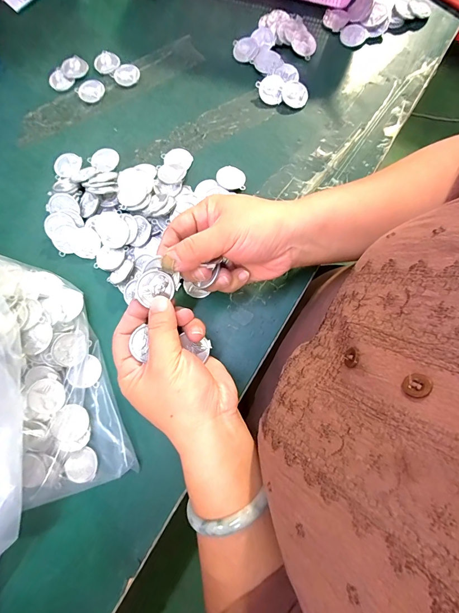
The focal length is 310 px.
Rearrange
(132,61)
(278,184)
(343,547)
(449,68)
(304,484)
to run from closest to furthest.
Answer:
(343,547), (304,484), (278,184), (132,61), (449,68)

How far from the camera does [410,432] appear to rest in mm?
145

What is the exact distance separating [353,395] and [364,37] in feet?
1.349

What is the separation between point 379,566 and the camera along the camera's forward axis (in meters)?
0.128

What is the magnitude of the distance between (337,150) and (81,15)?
35.5 centimetres

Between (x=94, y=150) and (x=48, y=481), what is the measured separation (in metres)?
0.327

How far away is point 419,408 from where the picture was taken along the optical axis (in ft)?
0.487

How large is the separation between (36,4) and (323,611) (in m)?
0.633

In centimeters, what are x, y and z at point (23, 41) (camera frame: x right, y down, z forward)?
(-24.9, -32.0, 37.5)

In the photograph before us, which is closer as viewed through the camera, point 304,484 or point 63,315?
point 304,484

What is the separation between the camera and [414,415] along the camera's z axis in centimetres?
14.8

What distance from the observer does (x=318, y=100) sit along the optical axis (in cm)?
34.5

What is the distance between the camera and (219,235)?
0.731 feet

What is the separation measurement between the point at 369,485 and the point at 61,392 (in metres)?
0.242

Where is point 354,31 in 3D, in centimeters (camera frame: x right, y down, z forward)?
(14.4, -31.8, 35.9)

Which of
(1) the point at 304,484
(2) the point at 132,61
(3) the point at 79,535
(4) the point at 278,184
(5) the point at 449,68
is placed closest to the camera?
(1) the point at 304,484

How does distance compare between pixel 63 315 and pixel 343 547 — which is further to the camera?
pixel 63 315

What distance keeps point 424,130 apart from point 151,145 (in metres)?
1.307

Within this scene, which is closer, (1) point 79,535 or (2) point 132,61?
(1) point 79,535

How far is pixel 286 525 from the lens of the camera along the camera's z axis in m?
0.172

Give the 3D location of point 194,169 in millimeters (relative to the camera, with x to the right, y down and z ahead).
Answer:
(-37, -145, 329)

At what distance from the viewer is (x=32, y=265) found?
1.023ft

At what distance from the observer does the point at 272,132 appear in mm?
338
